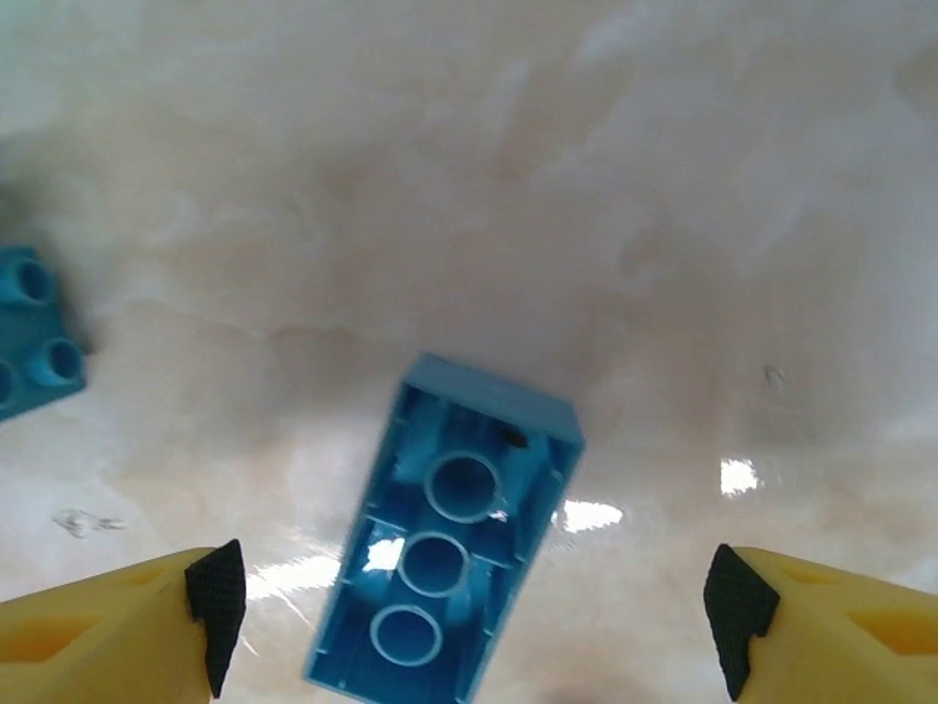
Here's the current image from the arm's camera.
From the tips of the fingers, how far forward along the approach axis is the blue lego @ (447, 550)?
Approximately 1.1 centimeters
